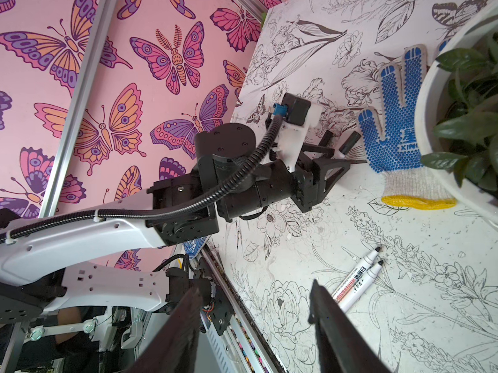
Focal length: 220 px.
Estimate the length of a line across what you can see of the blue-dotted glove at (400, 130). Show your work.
True size ≈ 21.6 cm
Opposite edges: (387, 64), (417, 208)
Size in pixels = √((417 − 387)² + (208 − 64)²) = 147 px
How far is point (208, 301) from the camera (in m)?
0.53
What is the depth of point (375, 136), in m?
0.33
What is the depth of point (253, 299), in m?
0.46
